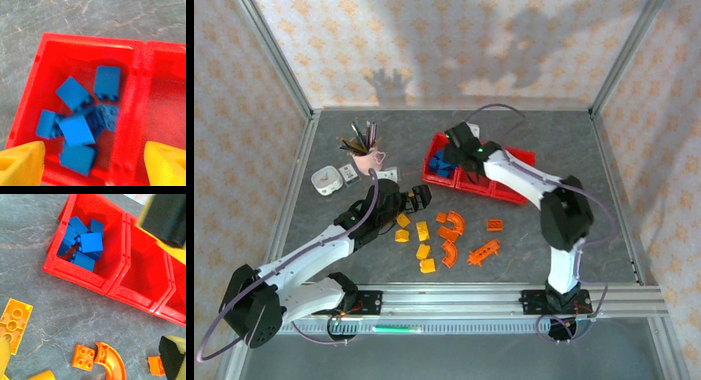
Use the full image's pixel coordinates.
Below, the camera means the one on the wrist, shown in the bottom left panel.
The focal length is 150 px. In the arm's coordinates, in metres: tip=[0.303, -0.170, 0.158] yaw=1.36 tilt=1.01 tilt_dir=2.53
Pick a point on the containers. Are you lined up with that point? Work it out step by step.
Containers: pixel (138, 304)
Spot straight below the gripper: (29, 352)
Gap right in the picture: about 0.190 m
Gap up in the picture: about 0.088 m
Picture right, in the arm's axes = (cos(yaw), sin(yaw)) = (cos(1.36), sin(1.36)) = (0.209, 0.978)
Picture up, in the arm's axes = (-sin(yaw), cos(yaw)) = (-0.978, 0.209)
Move = gap right * picture right + gap up * picture up = 0.190 * (0.209, 0.978) + 0.088 * (-0.978, 0.209) = (-0.046, 0.204) m
New position = tip + move = (0.303, -0.170) + (-0.046, 0.204) = (0.257, 0.034) m
Distance to move = sqrt((-0.046)^2 + 0.204^2) = 0.209 m
Lined up (within 0.02 m)? 0.209 >= 0.02, so no
